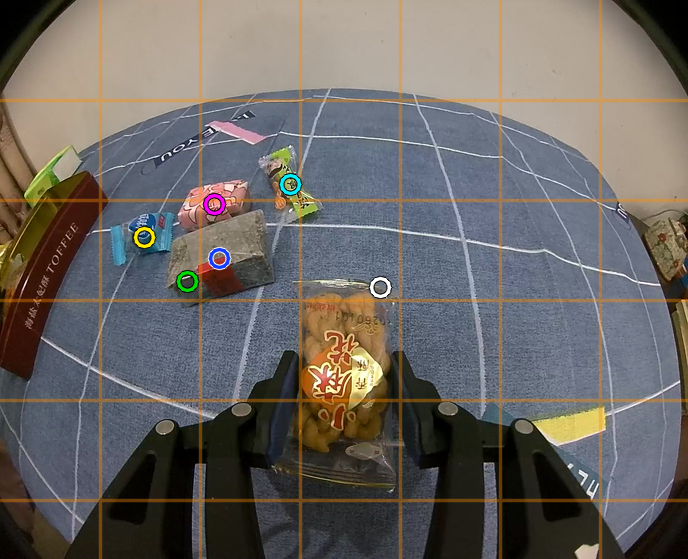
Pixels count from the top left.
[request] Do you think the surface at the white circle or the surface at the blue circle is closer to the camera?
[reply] the surface at the blue circle
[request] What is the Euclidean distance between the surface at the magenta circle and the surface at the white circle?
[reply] 12 centimeters
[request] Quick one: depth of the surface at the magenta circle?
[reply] 15 centimeters
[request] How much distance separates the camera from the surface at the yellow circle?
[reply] 15 centimeters
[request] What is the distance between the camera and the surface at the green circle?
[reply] 12 centimeters
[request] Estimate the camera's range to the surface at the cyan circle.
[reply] 17 centimeters
